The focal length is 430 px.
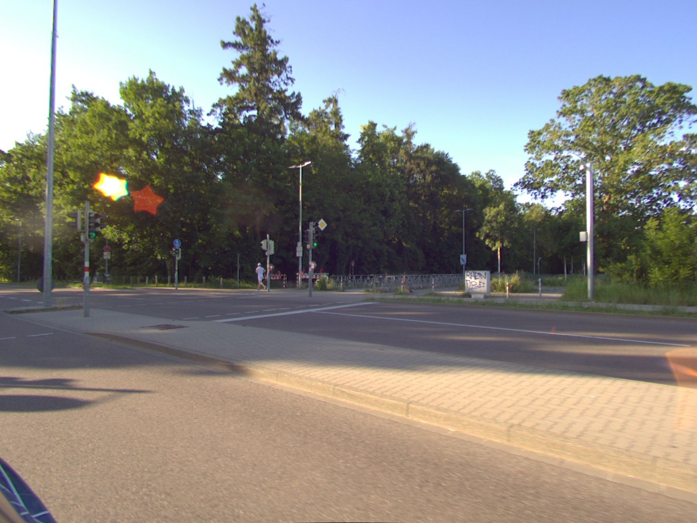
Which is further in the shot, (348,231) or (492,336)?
(348,231)

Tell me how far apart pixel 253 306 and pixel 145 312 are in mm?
3936

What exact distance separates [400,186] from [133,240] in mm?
30484

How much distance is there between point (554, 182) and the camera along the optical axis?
195ft

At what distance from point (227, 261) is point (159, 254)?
5.72m

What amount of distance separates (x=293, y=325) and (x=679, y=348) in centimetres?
800

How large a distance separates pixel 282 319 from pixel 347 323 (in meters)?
2.24

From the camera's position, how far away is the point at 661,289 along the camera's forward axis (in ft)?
57.9

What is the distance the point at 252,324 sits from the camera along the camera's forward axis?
37.8 ft

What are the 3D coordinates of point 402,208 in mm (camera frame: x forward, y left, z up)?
(59337, -7407, 7072)

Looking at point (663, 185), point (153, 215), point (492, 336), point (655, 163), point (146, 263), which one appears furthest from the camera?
point (663, 185)

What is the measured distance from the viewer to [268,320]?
40.3ft

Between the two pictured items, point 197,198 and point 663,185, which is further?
point 663,185

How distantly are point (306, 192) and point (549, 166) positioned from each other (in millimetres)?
33806

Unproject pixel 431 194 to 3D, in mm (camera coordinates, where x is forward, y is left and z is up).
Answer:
(68291, -13153, 10300)

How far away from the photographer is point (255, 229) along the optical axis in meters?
42.5

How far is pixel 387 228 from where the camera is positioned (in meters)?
51.2

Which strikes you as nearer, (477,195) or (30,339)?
(30,339)

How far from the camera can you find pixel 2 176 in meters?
66.5

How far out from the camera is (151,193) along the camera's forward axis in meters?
36.5

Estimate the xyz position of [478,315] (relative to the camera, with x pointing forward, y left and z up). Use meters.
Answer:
(12.92, -3.85, -1.56)

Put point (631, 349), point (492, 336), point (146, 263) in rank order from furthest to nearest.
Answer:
point (146, 263)
point (492, 336)
point (631, 349)

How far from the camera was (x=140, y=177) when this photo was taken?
33832 millimetres
